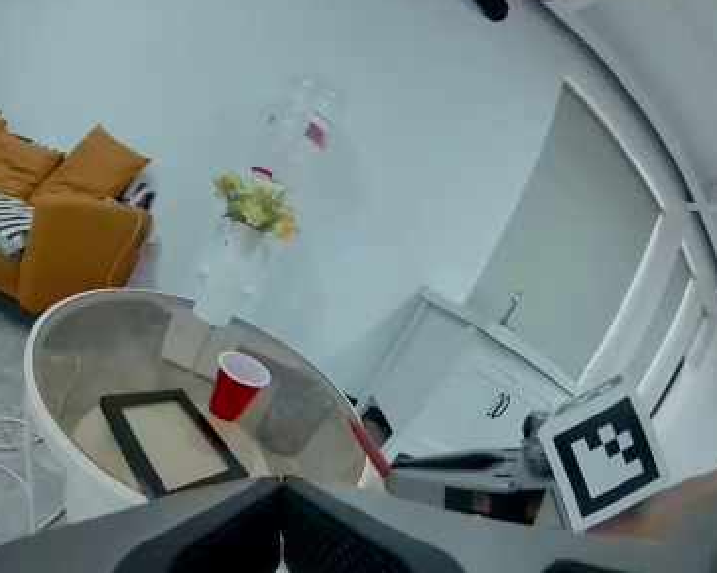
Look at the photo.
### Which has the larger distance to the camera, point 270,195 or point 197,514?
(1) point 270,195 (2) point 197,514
1

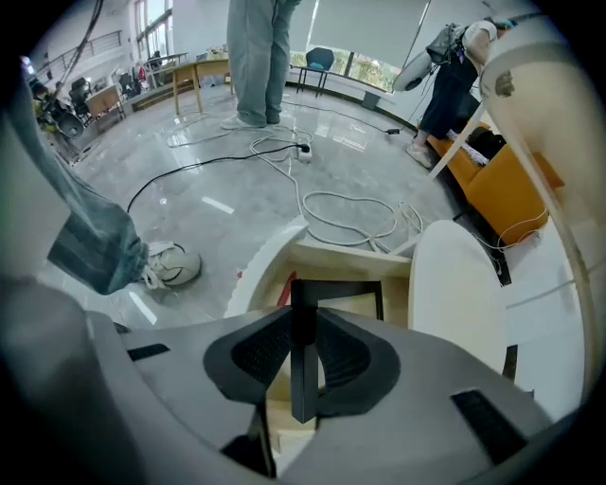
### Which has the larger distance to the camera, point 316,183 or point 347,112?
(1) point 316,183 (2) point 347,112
2

